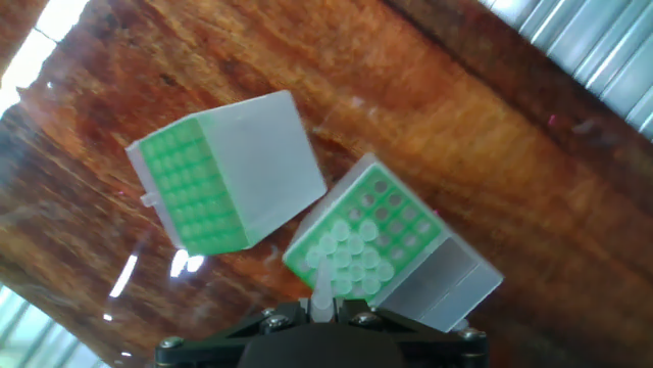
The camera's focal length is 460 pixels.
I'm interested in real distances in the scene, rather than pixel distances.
The point at column 214, row 41 and the point at column 578, row 310 are 53.1 centimeters apart.
The range from the camera to the point at column 520, row 127 is 52.2 centimeters.
The range from the camera to the point at column 214, row 41 is 51.6 centimeters.
The z-distance from the camera to the point at column 618, row 331 is 56.1 centimeters.
